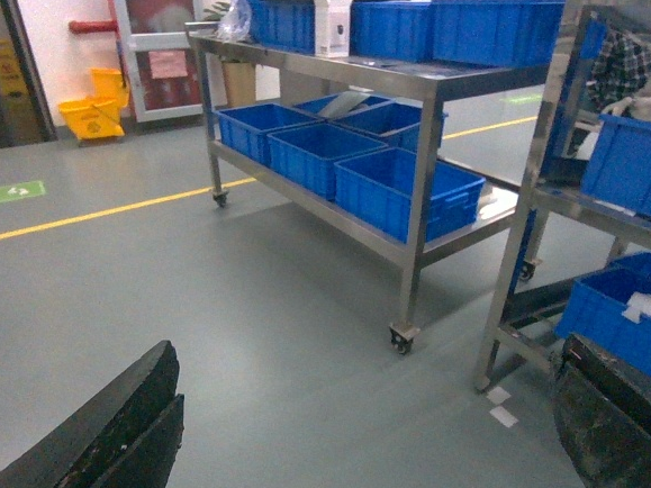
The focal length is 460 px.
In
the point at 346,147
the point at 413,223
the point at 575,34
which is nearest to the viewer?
the point at 575,34

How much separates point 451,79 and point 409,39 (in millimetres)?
440

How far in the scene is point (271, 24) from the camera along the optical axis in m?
1.869

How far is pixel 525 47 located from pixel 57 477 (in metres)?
1.445

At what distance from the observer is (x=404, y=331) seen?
4.786 feet

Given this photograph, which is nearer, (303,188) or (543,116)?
(543,116)

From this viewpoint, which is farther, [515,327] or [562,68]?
[515,327]

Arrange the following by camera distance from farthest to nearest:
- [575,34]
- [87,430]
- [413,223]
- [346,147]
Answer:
1. [346,147]
2. [413,223]
3. [575,34]
4. [87,430]

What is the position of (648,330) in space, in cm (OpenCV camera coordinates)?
(73.9, 19.8, 102.4)

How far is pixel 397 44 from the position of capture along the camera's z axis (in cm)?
152.7

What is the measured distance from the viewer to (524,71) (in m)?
1.280

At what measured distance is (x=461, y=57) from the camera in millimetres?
1385

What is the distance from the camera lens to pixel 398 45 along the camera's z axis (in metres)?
1.524

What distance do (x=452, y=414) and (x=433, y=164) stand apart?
0.719 meters

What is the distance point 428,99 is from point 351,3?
73.6cm

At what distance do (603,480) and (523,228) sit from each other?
109.4 cm

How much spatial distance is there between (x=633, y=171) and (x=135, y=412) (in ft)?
3.560

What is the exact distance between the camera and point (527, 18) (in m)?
1.211

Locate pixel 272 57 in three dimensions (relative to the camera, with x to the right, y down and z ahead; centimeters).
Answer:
(-19.1, -67.2, 165.2)

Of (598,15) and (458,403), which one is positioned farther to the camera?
(458,403)

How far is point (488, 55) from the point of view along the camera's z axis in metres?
1.307

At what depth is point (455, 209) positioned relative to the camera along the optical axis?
56.08 inches

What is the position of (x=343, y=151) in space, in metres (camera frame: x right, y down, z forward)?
(0.078, -0.410, 2.017)
